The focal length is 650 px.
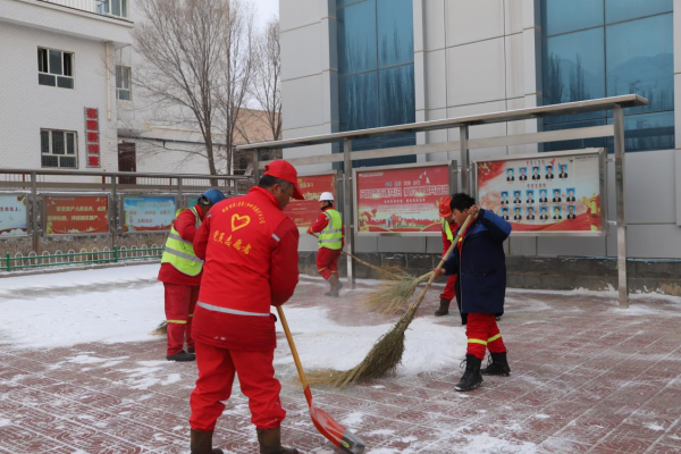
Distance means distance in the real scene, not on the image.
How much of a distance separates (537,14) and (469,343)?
7.78 m

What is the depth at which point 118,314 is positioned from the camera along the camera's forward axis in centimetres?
923

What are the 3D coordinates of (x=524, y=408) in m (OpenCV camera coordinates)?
(1.31, 1.28, 4.60)

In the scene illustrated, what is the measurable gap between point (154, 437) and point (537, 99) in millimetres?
8950

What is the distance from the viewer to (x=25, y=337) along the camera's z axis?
768 centimetres

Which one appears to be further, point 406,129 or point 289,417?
point 406,129

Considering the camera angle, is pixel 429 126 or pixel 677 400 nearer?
pixel 677 400

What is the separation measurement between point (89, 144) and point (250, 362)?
81.5ft

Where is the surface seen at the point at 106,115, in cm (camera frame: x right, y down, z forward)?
(-968, -462, 2683)

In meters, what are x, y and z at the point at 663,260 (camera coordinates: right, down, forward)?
(4.81, 0.50, 9.69)

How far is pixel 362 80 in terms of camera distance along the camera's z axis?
13.6 metres

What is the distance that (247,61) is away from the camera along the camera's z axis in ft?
83.4

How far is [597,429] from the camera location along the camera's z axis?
13.5 feet

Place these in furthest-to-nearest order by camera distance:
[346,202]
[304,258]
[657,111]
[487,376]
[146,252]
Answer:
[146,252] > [304,258] > [346,202] > [657,111] > [487,376]

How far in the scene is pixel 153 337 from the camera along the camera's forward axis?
7.54m

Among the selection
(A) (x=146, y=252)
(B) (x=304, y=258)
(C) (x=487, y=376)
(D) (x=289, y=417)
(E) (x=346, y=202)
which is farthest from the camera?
(A) (x=146, y=252)

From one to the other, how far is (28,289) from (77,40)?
1701 cm

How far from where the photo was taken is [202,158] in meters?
31.7

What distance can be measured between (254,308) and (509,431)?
6.04 ft

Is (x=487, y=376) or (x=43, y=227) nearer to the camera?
(x=487, y=376)

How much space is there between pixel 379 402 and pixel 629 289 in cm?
661

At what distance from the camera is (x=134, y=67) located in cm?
2852

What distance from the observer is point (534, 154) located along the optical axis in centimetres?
977
